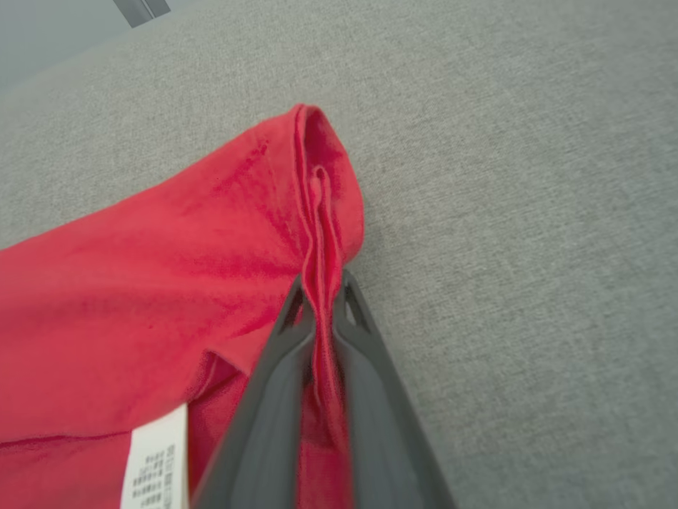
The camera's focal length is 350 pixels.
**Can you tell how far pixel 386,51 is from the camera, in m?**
approximately 0.185m

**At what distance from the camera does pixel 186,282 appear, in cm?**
approximately 12.8cm

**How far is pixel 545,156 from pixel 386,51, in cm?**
approximately 9.8cm

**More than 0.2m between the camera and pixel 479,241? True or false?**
false

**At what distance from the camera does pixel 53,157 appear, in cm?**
approximately 19.6cm

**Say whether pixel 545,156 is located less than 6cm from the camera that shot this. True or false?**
false

